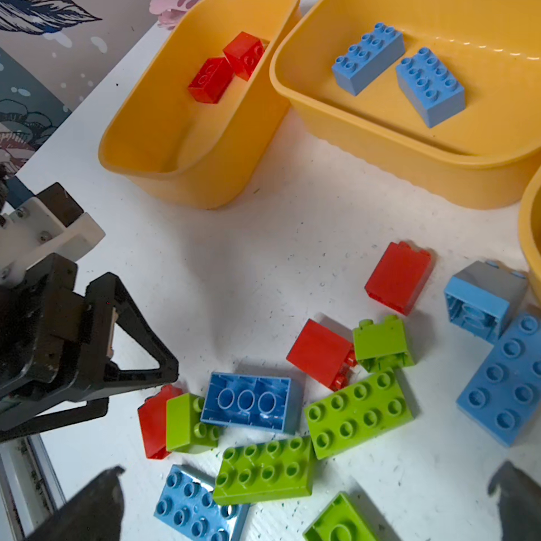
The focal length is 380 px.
Q: After releasing the small red lego at column 404, row 267, which way in the camera image should the wrist move to get to the small green brick at column 266, row 472, left or right?
A: left
Q: To pass between the small red lego at column 404, row 267 and the small green brick at column 266, row 472 without going around either, which side of the small green brick at column 266, row 472 should the fingers skim past, right or left?
A: right
Q: If the photo is revealed on screen with an upward wipe, which of the small green brick at column 266, row 472 or the small red lego at column 404, row 267 shows up first?
A: the small green brick
